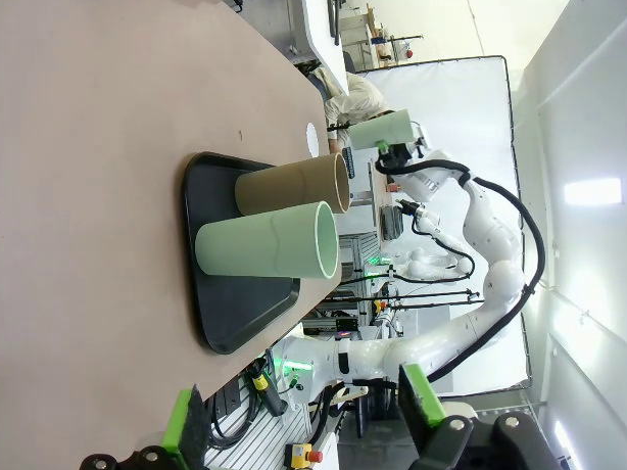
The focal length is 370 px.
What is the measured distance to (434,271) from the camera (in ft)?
7.67

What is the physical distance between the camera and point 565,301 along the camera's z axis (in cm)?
297.6

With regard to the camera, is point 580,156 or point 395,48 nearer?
point 580,156

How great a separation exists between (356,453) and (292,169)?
3819 millimetres

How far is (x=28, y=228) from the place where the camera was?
0.727 ft

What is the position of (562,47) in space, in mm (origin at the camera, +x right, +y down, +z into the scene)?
(2072, -1570, 2299)

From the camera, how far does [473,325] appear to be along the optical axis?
2.750ft

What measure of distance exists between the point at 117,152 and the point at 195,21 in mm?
262

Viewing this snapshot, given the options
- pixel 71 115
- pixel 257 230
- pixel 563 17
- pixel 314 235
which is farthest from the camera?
pixel 563 17

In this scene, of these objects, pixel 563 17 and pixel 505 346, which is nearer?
pixel 563 17

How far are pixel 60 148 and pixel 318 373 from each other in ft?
2.82

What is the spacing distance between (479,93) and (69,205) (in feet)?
11.93

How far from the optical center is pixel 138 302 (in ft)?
1.10

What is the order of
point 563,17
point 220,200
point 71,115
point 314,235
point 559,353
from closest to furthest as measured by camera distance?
1. point 71,115
2. point 314,235
3. point 220,200
4. point 563,17
5. point 559,353

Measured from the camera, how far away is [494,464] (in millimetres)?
86

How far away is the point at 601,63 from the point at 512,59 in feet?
8.19

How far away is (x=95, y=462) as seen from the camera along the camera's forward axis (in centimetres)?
7.5

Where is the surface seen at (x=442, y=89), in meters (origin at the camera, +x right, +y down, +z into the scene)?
(1.234, -1.391, 3.207)

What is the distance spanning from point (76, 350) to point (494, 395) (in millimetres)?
4347

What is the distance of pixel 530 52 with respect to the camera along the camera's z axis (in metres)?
3.84

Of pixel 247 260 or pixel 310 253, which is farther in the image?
pixel 247 260

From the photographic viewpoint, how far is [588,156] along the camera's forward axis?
7.539 feet

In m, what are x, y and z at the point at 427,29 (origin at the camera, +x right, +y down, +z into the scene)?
(1.495, -2.699, 4.182)
